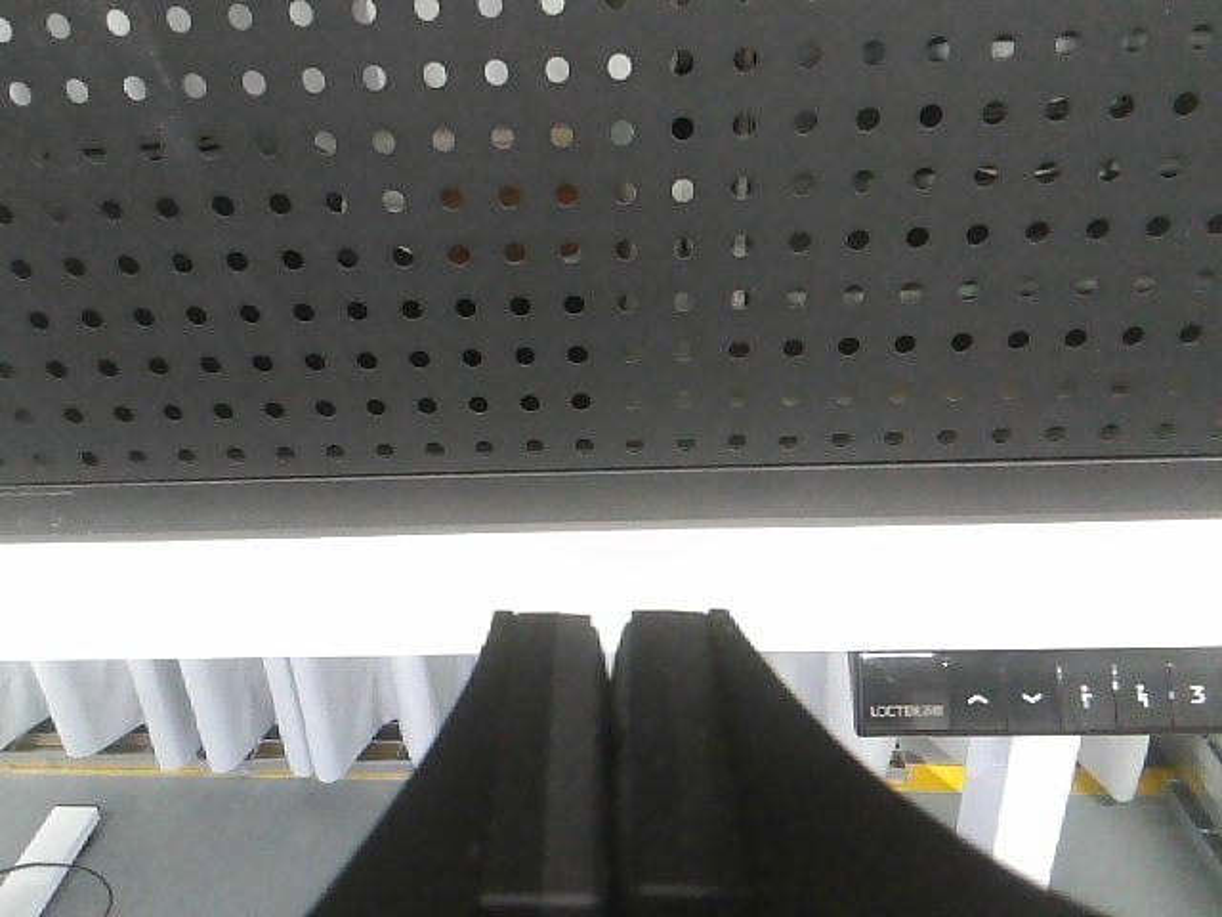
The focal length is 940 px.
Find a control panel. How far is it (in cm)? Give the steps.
Location: (1032, 702)
Edges: (1035, 651), (1036, 737)
Size in pixels = sqrt((1036 - 1035)**2 + (737 - 651)**2) = 86 px
Physical size ~ 2.7 cm
Distance = focal length * physical size / size in pixels = 940 * 2.7 / 86 = 29.5 cm
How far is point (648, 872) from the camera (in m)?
0.069
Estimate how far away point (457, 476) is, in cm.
30.2
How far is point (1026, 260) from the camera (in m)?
0.259
